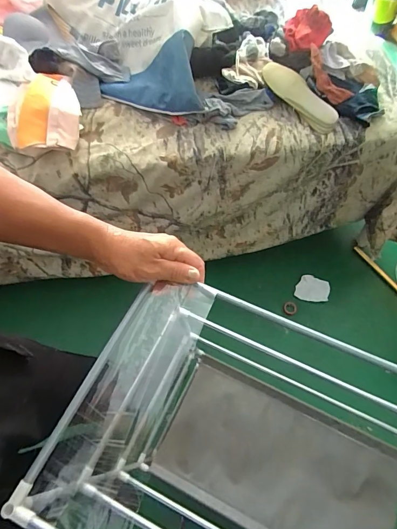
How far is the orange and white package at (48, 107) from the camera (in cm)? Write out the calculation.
Opposite edges: (6, 112), (81, 112)
Actual span ≈ 17.8 cm
Apparent span = 81 - 6 = 75 px
Focal length ≈ 350 px
Depth = focal length * actual span / apparent span = 350 * 17.8 / 75 = 83.1 cm
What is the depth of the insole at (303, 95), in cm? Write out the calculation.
Opposite edges: (265, 64), (333, 127)
Actual span ≈ 24.1 cm
Apparent span = sqrt((333 - 265)^2 + (127 - 64)^2) = 93 px
Depth = focal length * actual span / apparent span = 350 * 24.1 / 93 = 90.7 cm
